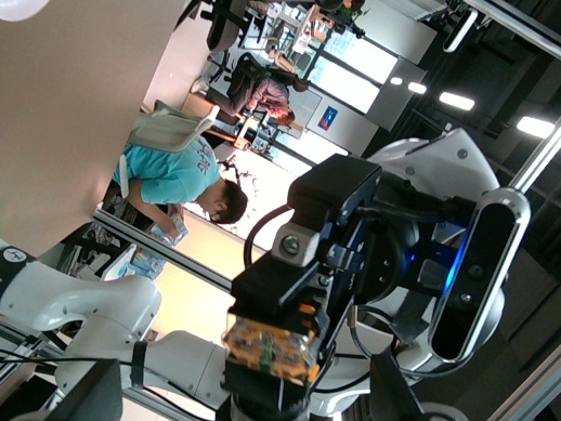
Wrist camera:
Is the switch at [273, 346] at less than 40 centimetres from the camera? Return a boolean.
True
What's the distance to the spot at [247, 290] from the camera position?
The spot at [247, 290] sits about 28.9 centimetres away.
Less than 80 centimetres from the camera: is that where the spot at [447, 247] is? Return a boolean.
True
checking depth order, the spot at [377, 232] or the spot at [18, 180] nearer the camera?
That would be the spot at [377, 232].
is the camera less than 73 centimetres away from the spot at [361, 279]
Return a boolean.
True
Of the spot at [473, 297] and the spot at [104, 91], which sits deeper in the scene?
I'd go with the spot at [104, 91].
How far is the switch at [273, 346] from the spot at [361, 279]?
Straight line: 9.6 centimetres.
